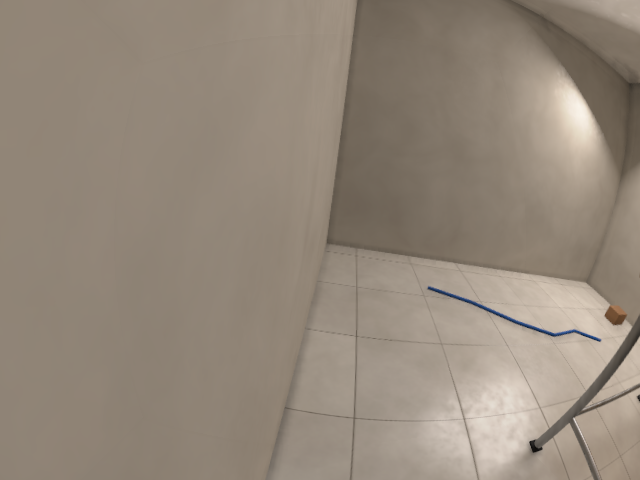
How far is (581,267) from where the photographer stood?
1913mm

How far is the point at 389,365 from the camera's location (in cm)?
102.8

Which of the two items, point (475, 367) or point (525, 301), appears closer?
point (475, 367)

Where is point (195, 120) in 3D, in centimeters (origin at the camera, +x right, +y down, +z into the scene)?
(-6.9, -6.6, 12.4)

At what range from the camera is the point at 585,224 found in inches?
68.57

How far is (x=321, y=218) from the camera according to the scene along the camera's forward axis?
3.954ft

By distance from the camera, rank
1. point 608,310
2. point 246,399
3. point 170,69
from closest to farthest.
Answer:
1. point 170,69
2. point 246,399
3. point 608,310

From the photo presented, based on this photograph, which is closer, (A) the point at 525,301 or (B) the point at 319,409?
(B) the point at 319,409

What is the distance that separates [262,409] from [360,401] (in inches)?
22.75

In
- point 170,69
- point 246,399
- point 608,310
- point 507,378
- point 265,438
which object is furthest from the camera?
point 608,310

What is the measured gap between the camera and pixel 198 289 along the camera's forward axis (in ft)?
0.530

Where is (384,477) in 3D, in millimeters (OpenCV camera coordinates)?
(200, 736, 558)

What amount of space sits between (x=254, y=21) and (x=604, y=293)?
11.899ft

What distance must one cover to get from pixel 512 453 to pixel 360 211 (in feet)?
6.058

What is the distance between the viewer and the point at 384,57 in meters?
1.559

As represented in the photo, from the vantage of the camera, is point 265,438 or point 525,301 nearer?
point 265,438

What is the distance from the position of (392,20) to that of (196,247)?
2.172 m

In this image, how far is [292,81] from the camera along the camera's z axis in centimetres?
29.9

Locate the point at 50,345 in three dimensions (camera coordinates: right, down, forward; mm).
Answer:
(-90, 35, 48)

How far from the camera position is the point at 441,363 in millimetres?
1040

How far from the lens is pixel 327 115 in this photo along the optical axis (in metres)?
0.771

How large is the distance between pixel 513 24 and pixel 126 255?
8.960ft

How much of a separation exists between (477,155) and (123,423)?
2258 millimetres
